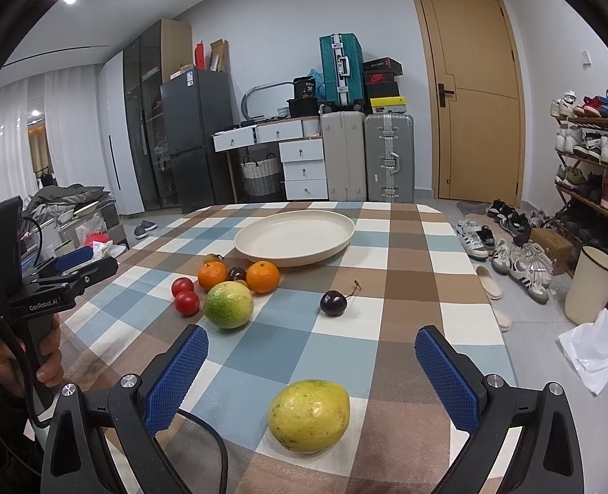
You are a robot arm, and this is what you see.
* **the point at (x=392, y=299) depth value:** 0.28 metres.
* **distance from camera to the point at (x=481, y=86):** 1.59 metres.
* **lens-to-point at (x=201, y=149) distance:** 2.23 metres.
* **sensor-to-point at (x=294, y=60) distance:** 1.97 metres.
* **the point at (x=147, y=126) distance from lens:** 2.42 metres.
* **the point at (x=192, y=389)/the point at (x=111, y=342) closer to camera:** The point at (x=192, y=389).
